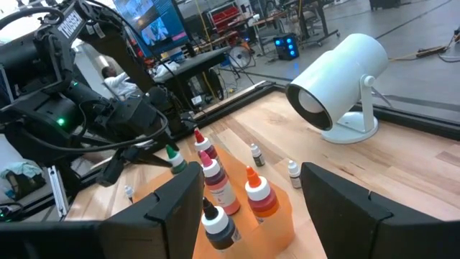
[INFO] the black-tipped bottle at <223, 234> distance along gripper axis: 10.2 centimetres
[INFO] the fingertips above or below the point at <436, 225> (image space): above
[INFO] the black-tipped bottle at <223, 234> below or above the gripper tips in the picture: below
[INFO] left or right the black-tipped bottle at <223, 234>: left
